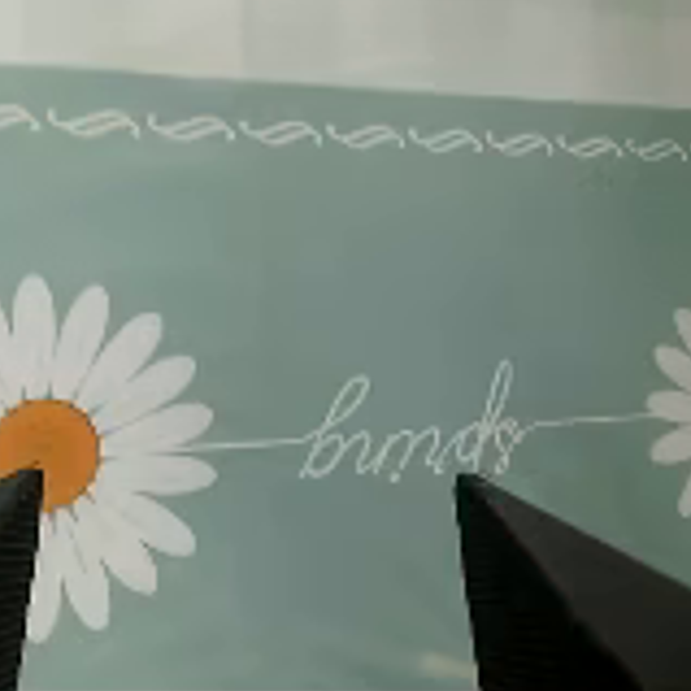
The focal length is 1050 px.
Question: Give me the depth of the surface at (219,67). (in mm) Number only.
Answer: 369

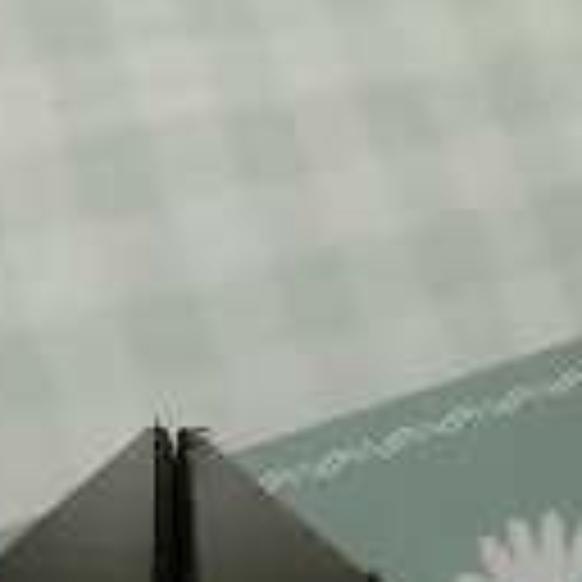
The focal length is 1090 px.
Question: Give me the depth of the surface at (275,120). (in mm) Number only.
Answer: 523

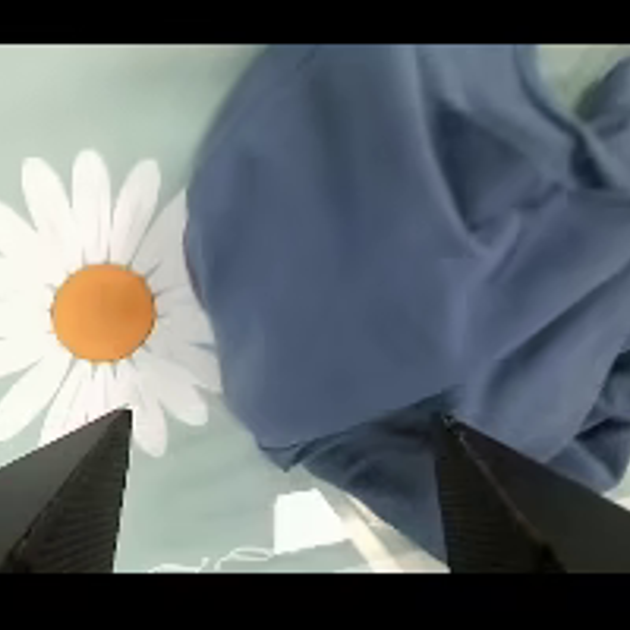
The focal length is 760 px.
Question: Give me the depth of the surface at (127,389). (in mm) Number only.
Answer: 285

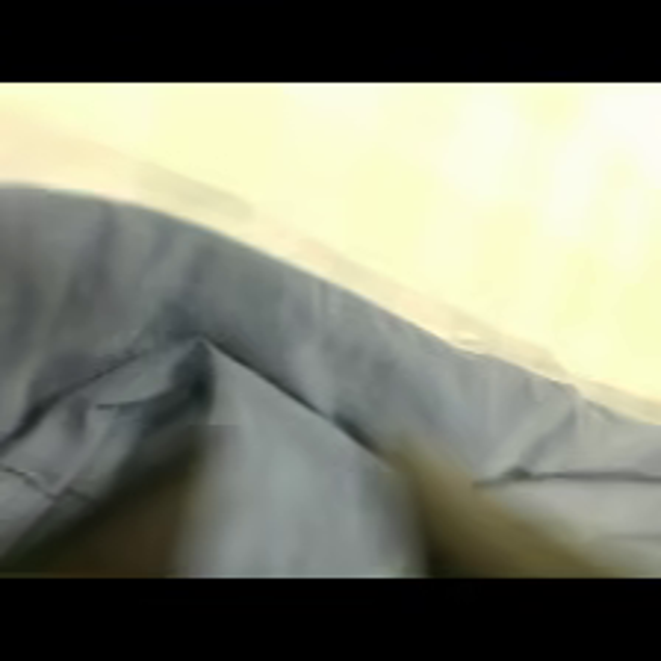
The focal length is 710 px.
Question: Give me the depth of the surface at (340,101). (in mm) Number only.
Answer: 232

